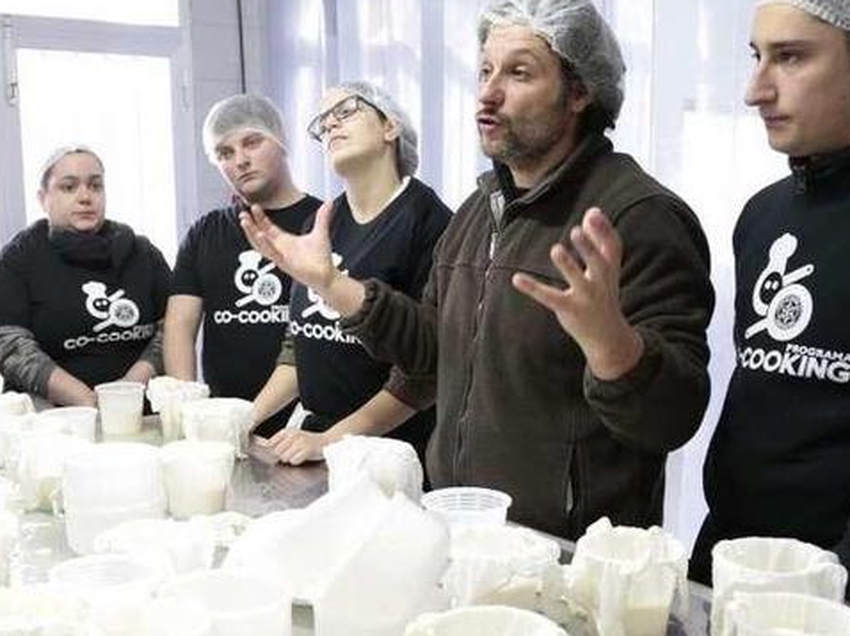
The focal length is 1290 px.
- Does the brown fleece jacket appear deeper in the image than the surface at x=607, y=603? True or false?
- True
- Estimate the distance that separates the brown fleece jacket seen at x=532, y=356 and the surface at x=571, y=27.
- Approximately 0.48 m
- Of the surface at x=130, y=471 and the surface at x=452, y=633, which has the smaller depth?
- The surface at x=452, y=633
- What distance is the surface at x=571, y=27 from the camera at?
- Approximately 1.87 m
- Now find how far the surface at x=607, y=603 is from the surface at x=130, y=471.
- Approximately 0.66 m
